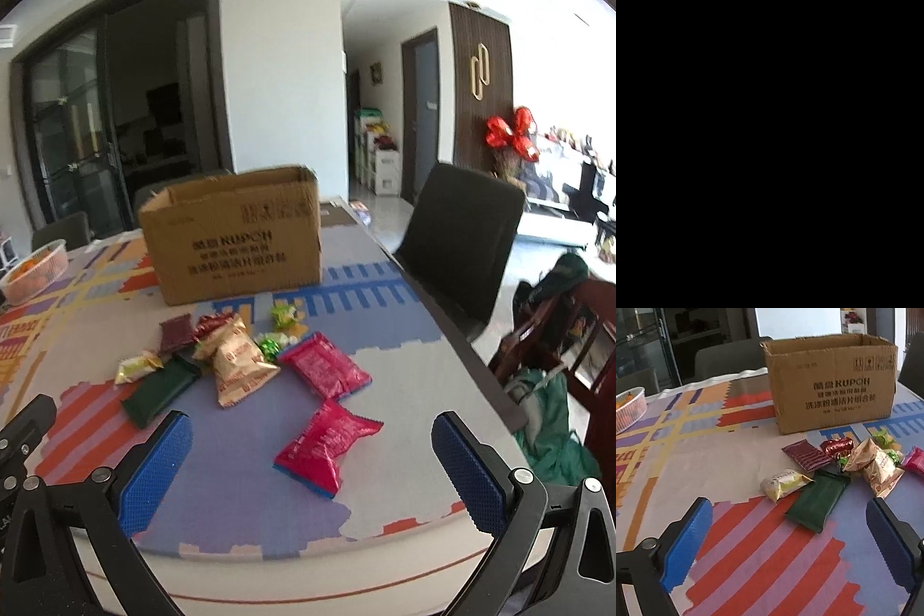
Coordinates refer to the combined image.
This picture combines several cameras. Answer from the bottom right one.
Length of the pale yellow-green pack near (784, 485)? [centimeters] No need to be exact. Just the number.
6
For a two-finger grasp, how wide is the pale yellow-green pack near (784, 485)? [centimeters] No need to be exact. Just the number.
3
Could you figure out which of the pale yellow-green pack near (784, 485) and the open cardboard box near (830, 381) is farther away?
open cardboard box
